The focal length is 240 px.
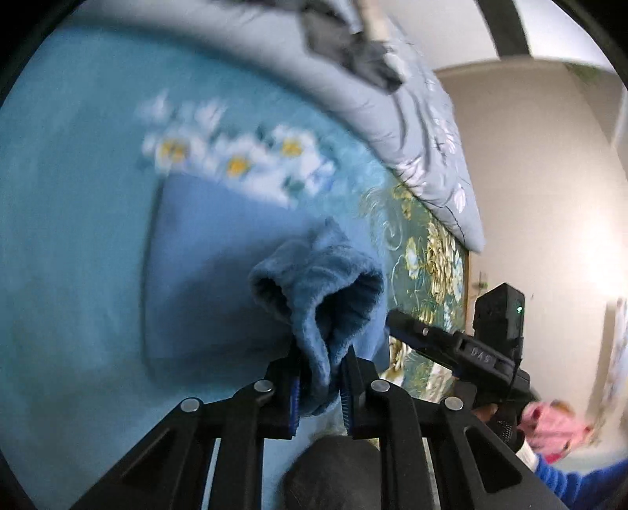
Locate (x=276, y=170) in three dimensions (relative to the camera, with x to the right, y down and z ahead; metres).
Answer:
(-0.044, -0.111, 0.245)

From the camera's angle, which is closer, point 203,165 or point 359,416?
point 359,416

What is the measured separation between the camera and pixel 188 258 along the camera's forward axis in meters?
0.18

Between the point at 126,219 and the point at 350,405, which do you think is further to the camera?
the point at 126,219

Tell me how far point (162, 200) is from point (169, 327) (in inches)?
4.08

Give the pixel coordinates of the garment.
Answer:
(318, 290)

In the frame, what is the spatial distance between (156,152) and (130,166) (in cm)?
2.6

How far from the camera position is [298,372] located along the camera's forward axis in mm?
92

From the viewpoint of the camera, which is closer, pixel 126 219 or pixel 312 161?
pixel 126 219

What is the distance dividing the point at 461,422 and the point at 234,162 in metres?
0.25

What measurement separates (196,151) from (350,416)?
227mm

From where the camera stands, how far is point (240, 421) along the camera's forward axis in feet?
0.20

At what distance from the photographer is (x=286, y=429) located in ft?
0.21

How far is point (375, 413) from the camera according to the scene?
0.07m

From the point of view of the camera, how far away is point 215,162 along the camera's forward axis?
19.5 cm

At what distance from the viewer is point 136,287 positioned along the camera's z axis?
5.93 inches

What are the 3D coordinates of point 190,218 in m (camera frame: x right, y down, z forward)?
(-0.106, -0.045, 0.179)

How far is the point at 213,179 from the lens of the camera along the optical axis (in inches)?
7.64
